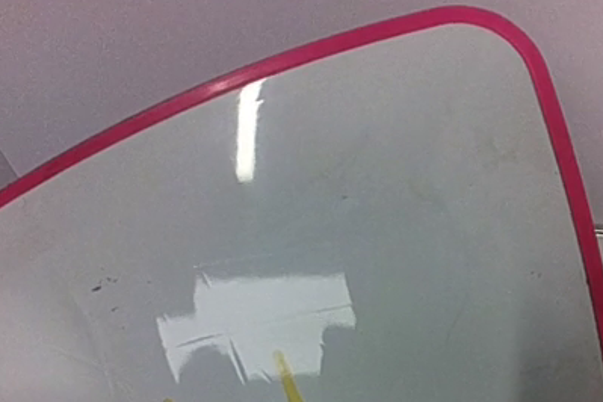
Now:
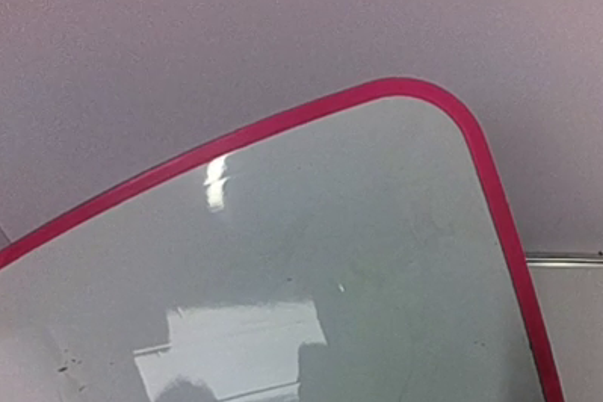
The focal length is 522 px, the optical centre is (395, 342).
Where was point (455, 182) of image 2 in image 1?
[515, 109]
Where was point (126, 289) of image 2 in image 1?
[169, 204]
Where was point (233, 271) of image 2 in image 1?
[285, 187]
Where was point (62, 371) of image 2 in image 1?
[96, 290]
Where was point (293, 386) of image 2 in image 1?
[341, 309]
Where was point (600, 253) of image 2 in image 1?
out of view
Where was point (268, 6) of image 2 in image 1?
out of view
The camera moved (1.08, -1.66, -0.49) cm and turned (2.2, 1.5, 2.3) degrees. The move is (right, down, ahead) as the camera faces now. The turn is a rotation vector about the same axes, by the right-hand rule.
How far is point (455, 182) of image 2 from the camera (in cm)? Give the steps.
Match in image 1: (515, 109)
Lens distortion: too large to triangulate
Depth by eye ≈ 14.6 cm
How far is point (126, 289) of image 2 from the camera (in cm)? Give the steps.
Match in image 1: (169, 204)
Lens distortion: too large to triangulate
Depth by eye ≈ 14.8 cm
